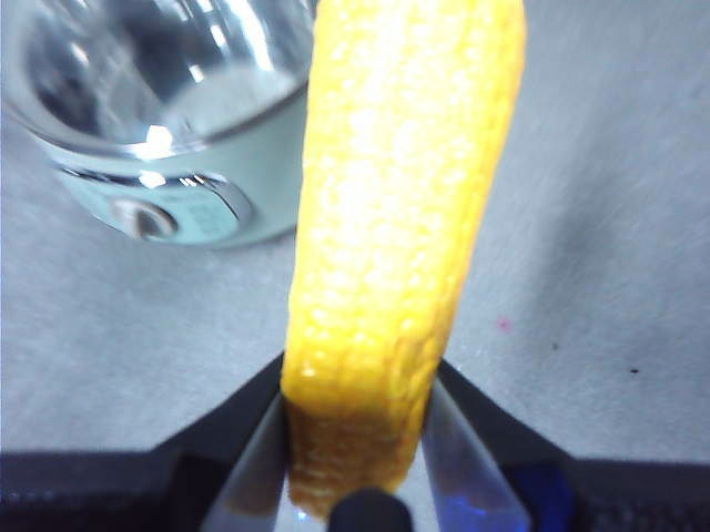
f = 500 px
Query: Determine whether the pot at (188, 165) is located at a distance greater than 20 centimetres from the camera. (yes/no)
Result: Yes
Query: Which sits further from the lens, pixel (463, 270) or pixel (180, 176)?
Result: pixel (180, 176)
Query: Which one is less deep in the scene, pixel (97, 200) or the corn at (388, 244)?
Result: corn at (388, 244)
